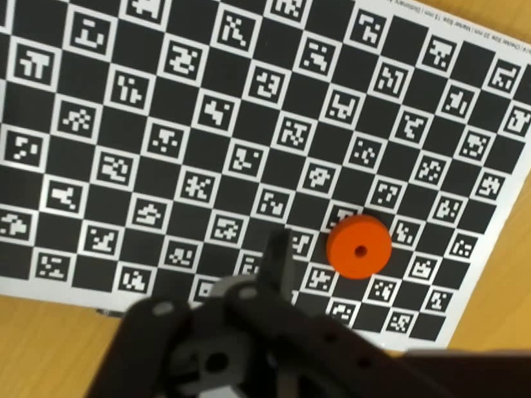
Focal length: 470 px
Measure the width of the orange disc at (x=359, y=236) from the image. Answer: 1.4 in.
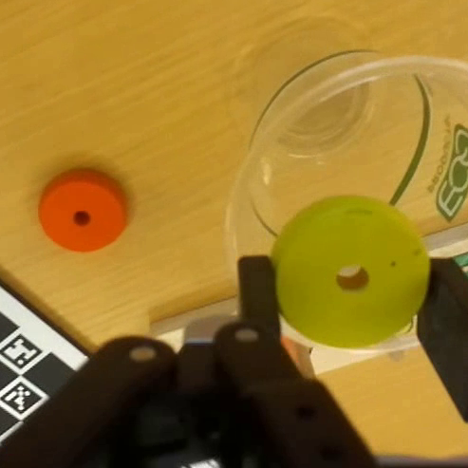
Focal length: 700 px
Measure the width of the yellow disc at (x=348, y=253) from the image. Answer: 1.4 in.
